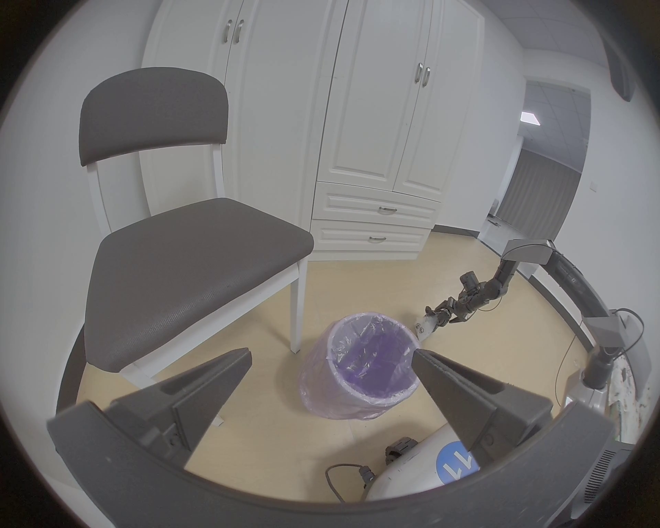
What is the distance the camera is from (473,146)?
1277 millimetres

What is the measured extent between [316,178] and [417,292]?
796 millimetres

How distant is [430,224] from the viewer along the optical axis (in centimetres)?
104.6

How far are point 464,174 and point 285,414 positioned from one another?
2.318m

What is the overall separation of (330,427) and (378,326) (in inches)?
12.88

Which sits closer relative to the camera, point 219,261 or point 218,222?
point 219,261

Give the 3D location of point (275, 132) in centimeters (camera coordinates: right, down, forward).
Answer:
(-21.1, -51.4, 58.0)

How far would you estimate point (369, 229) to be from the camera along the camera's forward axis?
0.967 m

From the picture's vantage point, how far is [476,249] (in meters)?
1.737

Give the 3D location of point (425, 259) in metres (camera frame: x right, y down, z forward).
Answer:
(0.735, -0.046, 1.278)

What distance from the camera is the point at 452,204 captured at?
5.481 feet

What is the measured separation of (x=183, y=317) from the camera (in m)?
0.156

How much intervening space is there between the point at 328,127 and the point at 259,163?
1.037ft

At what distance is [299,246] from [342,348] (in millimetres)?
254

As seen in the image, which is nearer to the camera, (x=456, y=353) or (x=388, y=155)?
(x=456, y=353)

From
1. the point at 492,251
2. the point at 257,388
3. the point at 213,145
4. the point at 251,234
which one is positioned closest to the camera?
the point at 251,234

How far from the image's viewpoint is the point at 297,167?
2.256 ft

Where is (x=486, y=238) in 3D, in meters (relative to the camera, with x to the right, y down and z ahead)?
(2.408, -0.403, 2.181)

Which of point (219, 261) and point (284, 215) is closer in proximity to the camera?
point (219, 261)

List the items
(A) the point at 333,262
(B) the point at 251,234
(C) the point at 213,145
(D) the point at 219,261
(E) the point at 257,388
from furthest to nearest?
(A) the point at 333,262, (E) the point at 257,388, (C) the point at 213,145, (B) the point at 251,234, (D) the point at 219,261

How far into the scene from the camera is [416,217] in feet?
3.233

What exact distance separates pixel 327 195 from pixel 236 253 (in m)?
0.632

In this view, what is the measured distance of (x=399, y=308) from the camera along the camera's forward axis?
0.818 m
